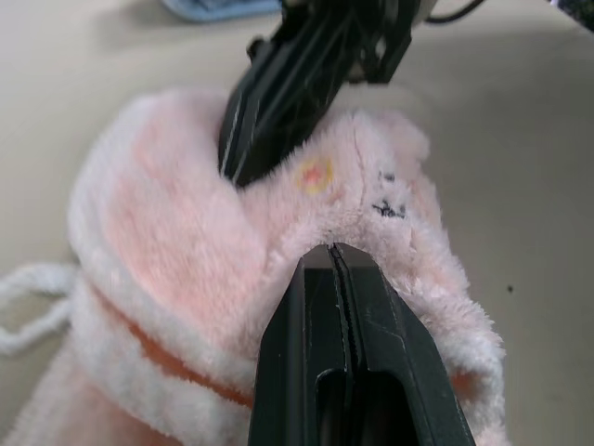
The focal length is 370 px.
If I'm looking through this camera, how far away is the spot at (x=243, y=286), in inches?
Maybe 3.5 inches.
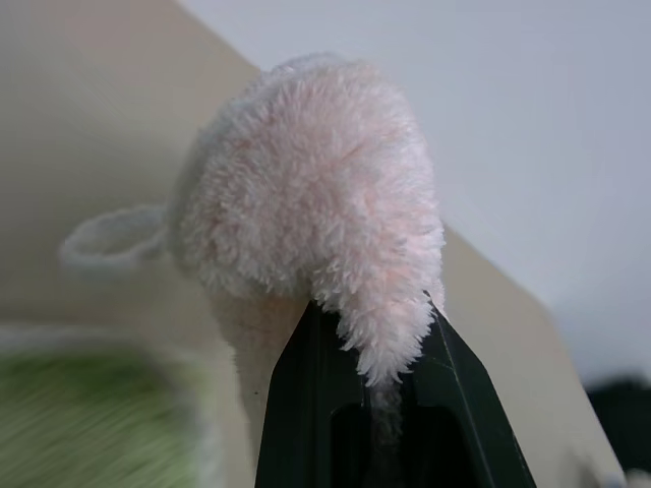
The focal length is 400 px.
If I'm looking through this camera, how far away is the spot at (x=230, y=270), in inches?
Maybe 3.0 inches.
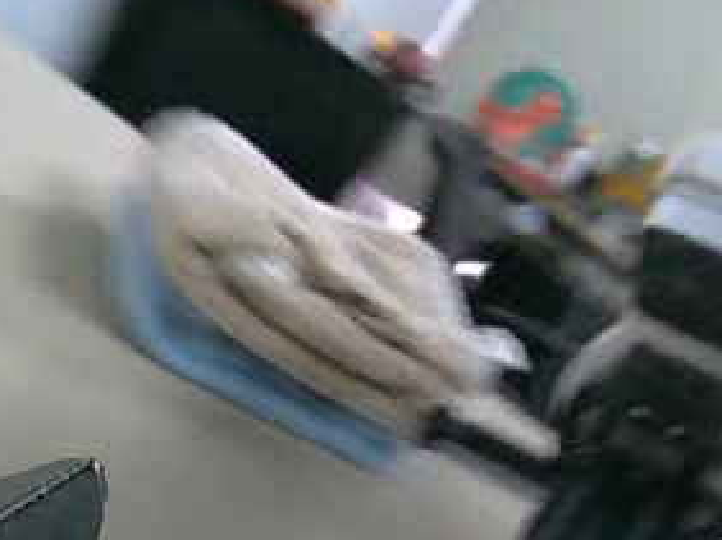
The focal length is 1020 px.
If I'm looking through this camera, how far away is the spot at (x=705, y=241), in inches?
Maybe 9.0 inches.
